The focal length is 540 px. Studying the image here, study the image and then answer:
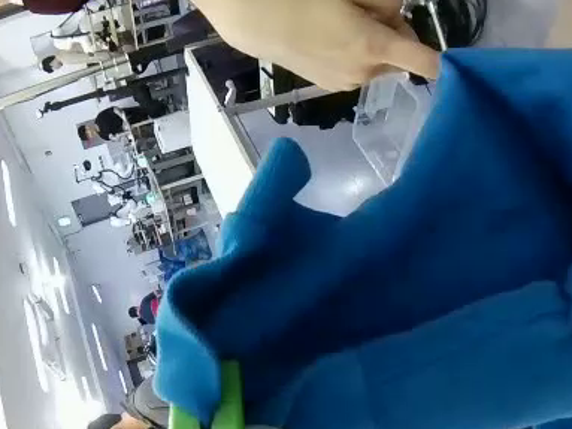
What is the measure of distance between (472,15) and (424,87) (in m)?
0.354

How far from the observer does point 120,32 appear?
4731 mm

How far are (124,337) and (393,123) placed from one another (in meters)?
6.047

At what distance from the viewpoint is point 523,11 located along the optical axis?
4.771 feet

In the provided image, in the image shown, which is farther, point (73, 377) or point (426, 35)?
point (73, 377)

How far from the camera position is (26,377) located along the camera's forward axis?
429.1 centimetres

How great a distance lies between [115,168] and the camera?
7098 mm

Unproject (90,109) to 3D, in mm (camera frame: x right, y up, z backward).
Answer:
(-2681, 1503, -7118)

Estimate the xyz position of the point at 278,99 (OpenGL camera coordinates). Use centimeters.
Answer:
(-2.5, 47.9, -222.6)

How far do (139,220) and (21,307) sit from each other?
2.344m

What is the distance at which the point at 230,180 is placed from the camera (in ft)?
6.144

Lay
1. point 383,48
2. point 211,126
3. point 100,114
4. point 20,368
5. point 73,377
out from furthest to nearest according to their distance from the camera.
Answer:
point 100,114, point 73,377, point 20,368, point 211,126, point 383,48

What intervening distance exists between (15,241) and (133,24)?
2.785 m

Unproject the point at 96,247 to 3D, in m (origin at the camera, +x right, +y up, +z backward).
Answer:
(-2.693, -0.443, -7.376)

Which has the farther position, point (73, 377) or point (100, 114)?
point (100, 114)

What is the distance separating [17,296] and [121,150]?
9.390 ft

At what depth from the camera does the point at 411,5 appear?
1.640 meters

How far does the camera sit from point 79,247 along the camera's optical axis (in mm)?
7327

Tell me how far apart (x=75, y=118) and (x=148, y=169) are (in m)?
1.532

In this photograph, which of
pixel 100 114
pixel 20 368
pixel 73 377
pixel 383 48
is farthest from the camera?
pixel 100 114

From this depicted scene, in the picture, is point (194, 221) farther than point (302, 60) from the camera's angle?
Yes

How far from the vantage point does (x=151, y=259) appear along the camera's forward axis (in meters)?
7.539

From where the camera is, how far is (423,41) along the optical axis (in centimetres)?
193.1
